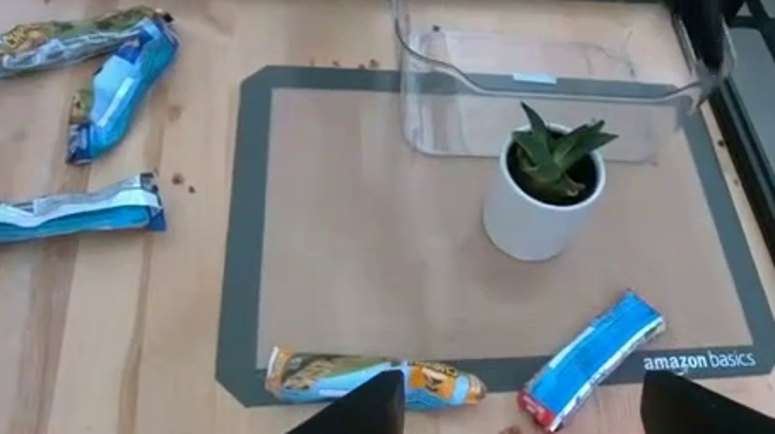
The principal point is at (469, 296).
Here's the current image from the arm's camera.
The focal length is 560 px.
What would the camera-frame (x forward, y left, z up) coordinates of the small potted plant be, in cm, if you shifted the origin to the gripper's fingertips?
27.1, -4.1, 9.1
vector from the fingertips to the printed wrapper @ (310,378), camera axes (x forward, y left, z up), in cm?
23.0, 10.9, -3.1
